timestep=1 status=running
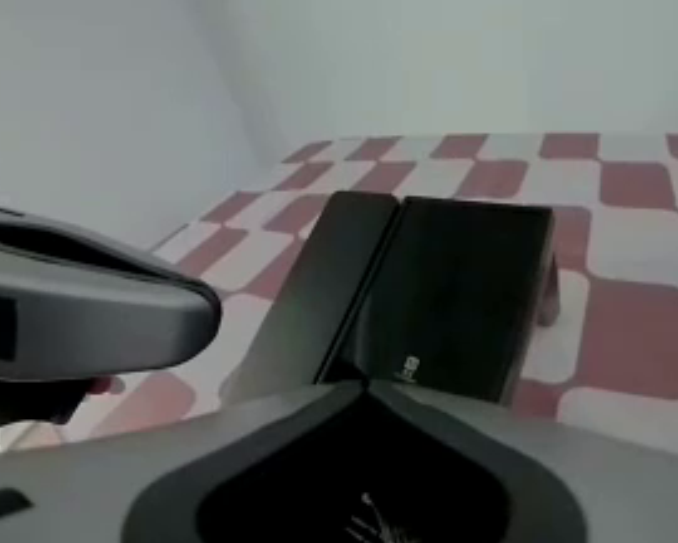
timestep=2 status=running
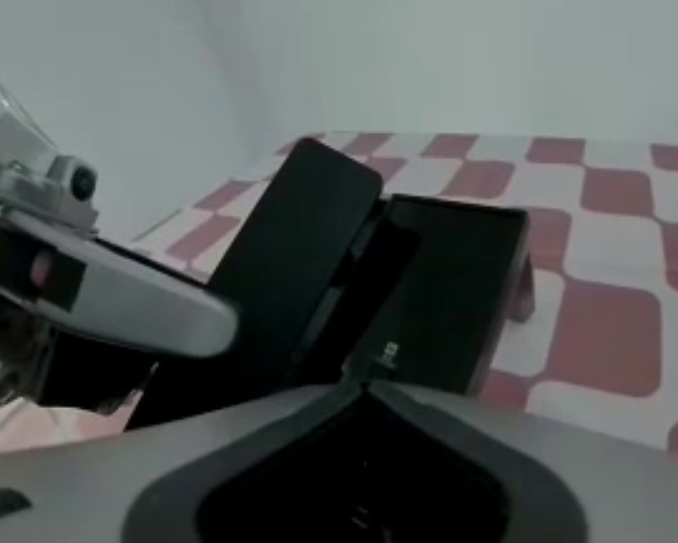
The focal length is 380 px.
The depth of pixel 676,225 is 24cm.
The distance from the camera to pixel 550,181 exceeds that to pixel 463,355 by 20cm.
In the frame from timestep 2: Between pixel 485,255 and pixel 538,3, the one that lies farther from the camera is pixel 538,3.
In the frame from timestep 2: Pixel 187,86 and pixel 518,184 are 144cm apart.
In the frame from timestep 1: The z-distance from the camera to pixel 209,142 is 149cm.
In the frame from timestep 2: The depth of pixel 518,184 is 35cm.
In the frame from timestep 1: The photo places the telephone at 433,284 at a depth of 15cm.
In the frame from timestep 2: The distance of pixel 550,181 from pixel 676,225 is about 13cm.
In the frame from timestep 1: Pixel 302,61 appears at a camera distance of 118cm.
